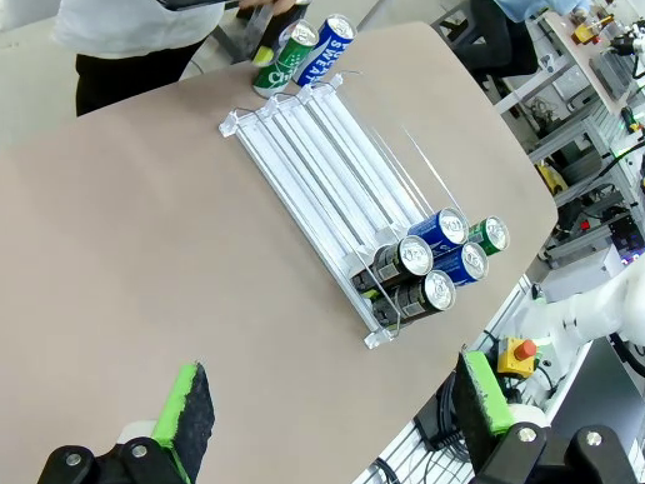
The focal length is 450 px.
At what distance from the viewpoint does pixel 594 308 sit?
839mm

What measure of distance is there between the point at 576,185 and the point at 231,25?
1.877 meters

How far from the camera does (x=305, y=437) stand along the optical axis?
20.79 inches

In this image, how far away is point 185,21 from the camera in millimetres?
677

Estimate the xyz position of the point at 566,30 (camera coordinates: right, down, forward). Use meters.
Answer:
(1.213, -1.029, 1.835)

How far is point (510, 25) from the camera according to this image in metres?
2.299

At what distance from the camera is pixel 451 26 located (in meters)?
2.672

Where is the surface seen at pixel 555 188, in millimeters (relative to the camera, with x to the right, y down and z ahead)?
(1363, -310, 2400)

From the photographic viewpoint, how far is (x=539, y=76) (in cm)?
201.4

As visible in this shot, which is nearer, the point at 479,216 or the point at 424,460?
the point at 424,460

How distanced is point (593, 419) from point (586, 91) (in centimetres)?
328.5

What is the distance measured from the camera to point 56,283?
44.4 cm

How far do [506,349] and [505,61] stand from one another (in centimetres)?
194.1

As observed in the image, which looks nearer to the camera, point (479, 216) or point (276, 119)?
point (276, 119)

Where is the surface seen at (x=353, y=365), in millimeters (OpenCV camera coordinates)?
(42, 167, 598)

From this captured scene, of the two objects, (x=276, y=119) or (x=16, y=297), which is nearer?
(x=16, y=297)

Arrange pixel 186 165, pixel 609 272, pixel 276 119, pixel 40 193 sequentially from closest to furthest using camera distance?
pixel 40 193 → pixel 186 165 → pixel 276 119 → pixel 609 272

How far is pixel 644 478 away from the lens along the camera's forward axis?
3.389ft

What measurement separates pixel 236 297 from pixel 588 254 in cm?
235.8

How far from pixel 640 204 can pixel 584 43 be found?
846mm

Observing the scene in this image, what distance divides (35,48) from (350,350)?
1.605 metres

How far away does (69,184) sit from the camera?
485 mm

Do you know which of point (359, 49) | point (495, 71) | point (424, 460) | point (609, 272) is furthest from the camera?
point (495, 71)
